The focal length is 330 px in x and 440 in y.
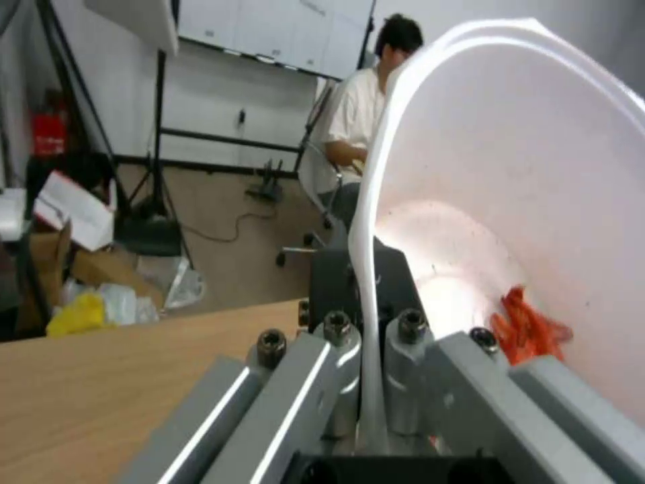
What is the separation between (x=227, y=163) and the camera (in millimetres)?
3020

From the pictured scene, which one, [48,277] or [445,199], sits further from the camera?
[48,277]

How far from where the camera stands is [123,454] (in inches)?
16.57

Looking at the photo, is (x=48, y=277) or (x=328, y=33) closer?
(x=48, y=277)

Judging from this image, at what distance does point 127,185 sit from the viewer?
95.58 inches

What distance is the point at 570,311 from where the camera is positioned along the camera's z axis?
0.212 m

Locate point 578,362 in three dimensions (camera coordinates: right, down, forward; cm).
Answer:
(16.4, 5.8, 20.6)

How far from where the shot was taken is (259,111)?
2957 mm

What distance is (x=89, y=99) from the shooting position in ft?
7.033

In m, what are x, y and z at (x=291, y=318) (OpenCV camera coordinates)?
(-0.066, 0.125, 0.711)

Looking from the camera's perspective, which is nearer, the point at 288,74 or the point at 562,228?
the point at 562,228

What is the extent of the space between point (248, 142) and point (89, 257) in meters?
1.624

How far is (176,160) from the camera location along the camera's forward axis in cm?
277.8

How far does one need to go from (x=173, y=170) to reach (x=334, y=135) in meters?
1.628

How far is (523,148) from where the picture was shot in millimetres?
202

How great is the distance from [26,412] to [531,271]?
587 mm

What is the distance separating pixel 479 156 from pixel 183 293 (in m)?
1.778

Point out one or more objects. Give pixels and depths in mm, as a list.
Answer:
- scraps [527, 329]: 205 mm
